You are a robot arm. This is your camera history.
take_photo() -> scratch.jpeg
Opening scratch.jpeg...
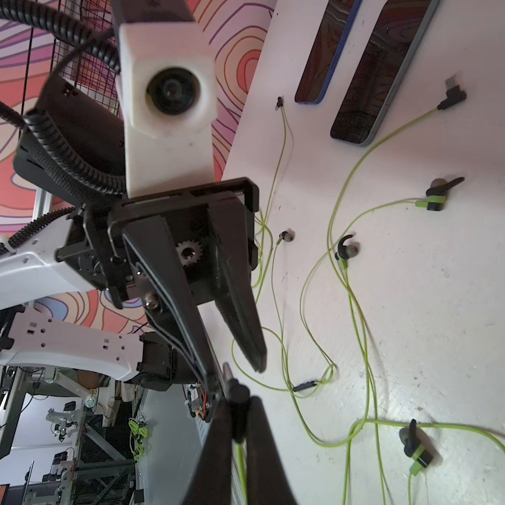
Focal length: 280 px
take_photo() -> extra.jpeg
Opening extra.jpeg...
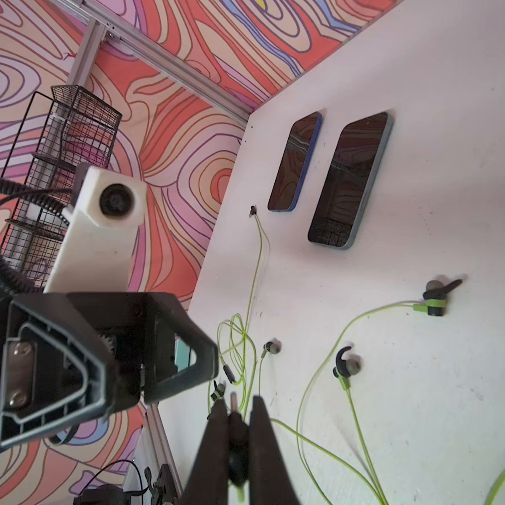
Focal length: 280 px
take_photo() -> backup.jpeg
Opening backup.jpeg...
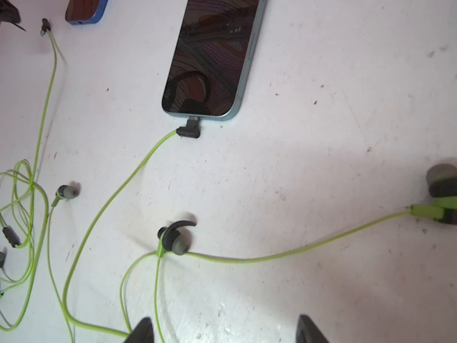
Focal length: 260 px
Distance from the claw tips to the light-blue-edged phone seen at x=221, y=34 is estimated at 189 mm.
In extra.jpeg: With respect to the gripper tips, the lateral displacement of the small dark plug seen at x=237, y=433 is 2 mm left.
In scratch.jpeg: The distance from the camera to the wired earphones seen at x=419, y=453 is 207 mm.
